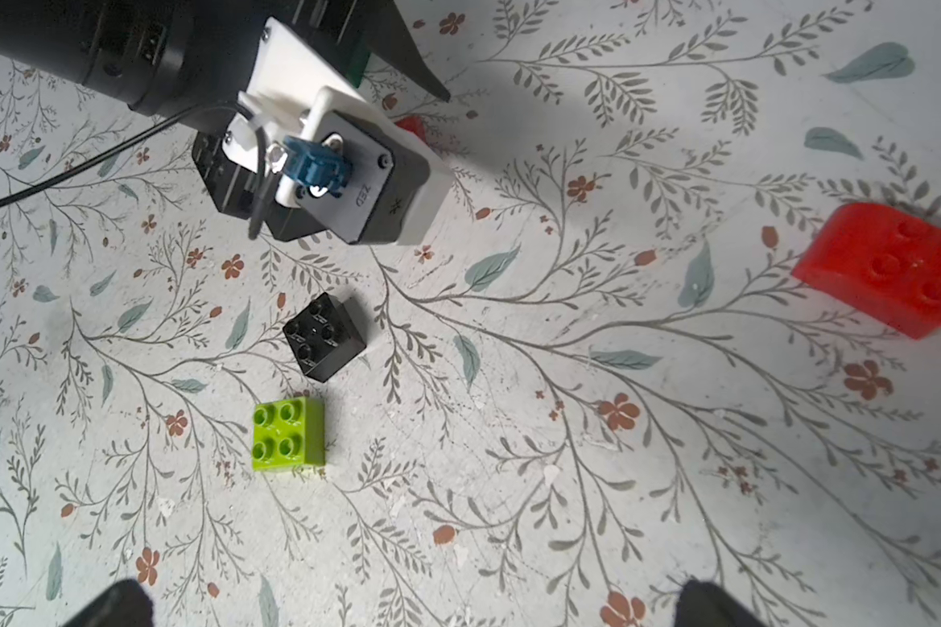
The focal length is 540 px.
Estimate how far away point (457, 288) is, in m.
0.288
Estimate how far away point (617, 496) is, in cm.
22.9
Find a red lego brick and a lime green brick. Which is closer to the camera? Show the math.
Red lego brick: pixel (896, 266), depth ≈ 19.7 cm
Lime green brick: pixel (290, 421), depth ≈ 27.4 cm
Depths: 19.7 < 27.4
Answer: red lego brick
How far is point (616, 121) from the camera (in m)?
0.282
